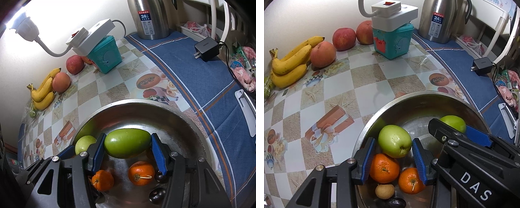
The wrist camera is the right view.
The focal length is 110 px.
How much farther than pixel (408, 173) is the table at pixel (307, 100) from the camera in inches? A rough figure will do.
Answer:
3
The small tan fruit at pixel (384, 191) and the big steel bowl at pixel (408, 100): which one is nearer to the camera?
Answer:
small tan fruit
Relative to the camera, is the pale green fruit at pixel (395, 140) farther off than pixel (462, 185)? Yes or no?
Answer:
yes
